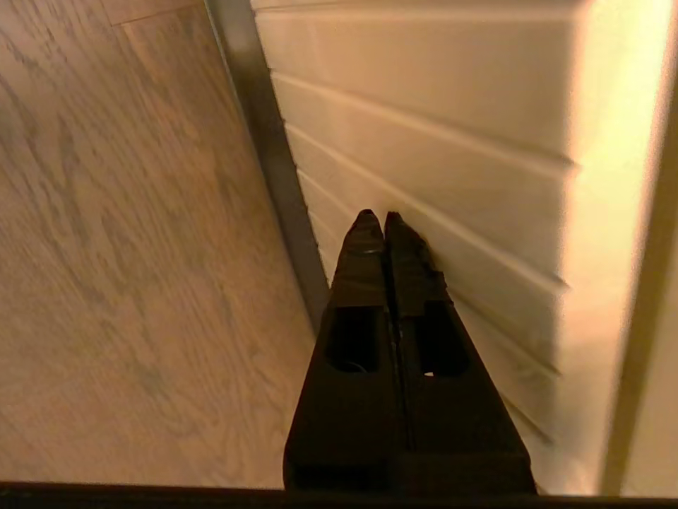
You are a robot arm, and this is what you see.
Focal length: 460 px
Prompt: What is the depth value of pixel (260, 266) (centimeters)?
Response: It's roughly 53.1cm from the lens.

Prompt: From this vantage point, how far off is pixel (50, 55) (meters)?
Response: Estimated at 0.376m.

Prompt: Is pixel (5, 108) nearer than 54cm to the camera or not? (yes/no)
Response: Yes.

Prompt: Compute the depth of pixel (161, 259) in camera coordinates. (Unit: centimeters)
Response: Pixel (161, 259) sits about 48.0cm away.

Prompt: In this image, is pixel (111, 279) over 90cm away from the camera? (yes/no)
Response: No.

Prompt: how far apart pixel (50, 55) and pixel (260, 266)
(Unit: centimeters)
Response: Looks like 28.0cm.

